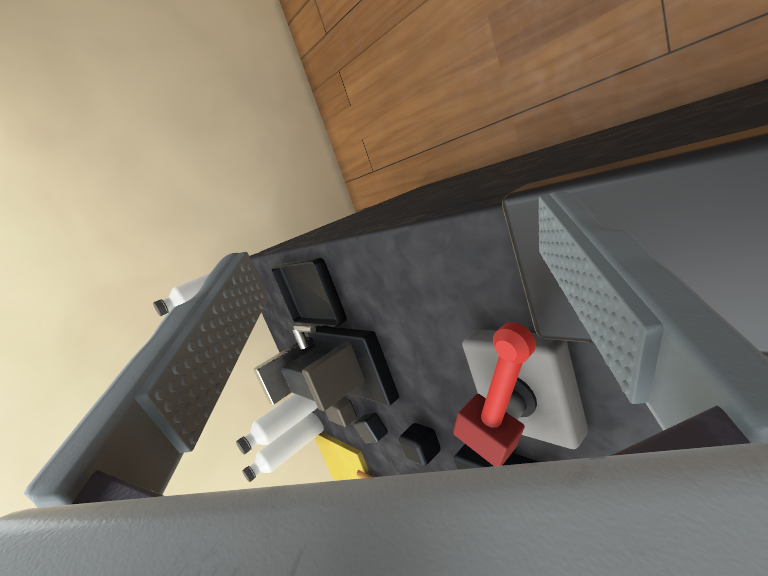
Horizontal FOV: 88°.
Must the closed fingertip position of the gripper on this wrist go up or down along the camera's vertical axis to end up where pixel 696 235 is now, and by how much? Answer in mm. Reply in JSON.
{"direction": "up", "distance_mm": 22}

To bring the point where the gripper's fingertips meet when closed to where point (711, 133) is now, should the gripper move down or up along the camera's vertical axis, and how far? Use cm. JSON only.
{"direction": "up", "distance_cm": 13.7}

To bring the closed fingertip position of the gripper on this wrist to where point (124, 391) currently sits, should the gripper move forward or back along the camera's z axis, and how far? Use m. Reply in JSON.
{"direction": "back", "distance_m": 0.054}

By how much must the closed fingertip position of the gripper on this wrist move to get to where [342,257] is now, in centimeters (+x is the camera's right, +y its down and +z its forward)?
(-7.3, -3.8, 52.3)

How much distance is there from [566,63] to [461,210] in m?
0.762

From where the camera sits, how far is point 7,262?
1.046m

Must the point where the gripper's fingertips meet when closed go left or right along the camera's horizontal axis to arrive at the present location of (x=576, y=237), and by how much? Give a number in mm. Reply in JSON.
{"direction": "right", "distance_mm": 49}

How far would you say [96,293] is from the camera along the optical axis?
1.167 m

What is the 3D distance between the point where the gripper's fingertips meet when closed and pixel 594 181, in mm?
229

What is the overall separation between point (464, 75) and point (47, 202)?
1.237m

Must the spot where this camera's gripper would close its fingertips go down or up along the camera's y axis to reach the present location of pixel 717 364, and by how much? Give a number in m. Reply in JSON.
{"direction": "down", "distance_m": 0.026}

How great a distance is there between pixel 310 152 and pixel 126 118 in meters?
0.646

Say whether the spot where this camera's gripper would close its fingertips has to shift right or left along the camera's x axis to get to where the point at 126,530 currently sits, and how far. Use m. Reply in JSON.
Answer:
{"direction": "left", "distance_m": 0.034}

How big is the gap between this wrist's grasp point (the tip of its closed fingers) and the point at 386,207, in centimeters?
86.2

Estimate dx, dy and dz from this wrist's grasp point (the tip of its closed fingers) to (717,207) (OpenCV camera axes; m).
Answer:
(0.211, -0.038, 0.107)

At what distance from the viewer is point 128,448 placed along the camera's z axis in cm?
8.7

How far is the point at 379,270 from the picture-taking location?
61.1 centimetres

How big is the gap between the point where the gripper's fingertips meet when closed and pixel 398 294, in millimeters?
458

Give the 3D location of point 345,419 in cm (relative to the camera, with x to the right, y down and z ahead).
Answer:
(-8.4, 28.8, 86.6)

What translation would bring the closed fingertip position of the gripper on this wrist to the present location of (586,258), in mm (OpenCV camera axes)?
(48, 6, -48)
